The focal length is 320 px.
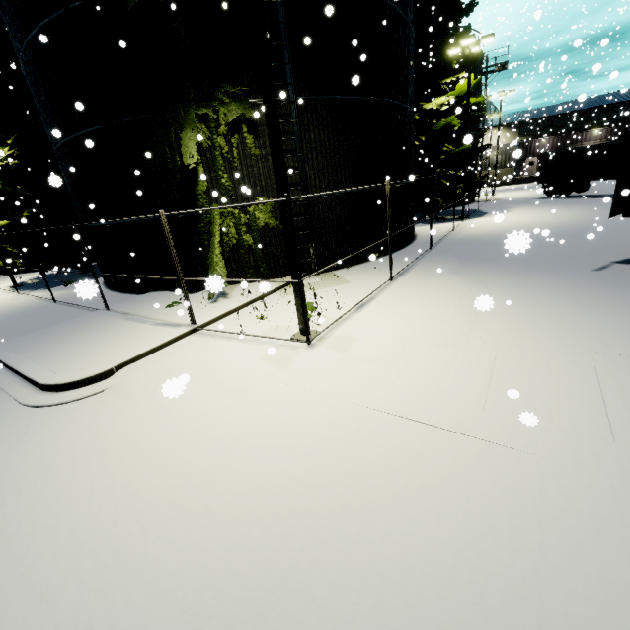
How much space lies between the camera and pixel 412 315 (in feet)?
25.5

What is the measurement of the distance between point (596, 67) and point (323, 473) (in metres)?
11.7

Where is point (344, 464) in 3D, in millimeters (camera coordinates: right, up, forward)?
(373, -1904, 4014)

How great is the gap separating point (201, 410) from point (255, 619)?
3282 millimetres

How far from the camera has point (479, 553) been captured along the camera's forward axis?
290 centimetres

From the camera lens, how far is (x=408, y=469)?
3.82 meters

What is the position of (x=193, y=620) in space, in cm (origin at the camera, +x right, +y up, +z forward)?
(-104, -261, 270)

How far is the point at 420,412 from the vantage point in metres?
4.72

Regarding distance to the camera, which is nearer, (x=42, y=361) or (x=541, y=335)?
(x=541, y=335)

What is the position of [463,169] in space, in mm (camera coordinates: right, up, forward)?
(9934, 9707, 21095)

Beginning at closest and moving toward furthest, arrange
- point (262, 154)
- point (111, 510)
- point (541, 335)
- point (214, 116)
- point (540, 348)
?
point (111, 510) < point (540, 348) < point (541, 335) < point (214, 116) < point (262, 154)

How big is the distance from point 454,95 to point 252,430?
25.3m

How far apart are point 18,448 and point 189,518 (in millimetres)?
3716

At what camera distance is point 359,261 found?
44.1 feet

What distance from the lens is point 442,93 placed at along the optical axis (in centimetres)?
2232

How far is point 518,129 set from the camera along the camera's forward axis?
47440 millimetres

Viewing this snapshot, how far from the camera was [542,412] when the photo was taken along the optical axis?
4.41 metres

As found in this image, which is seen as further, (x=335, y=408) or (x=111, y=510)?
(x=335, y=408)

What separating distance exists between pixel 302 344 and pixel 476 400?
3.59 m

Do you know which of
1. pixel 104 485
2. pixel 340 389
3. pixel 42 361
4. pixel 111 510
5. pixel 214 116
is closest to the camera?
pixel 111 510

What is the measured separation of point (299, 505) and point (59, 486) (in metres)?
3.36

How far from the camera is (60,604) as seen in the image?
9.62ft
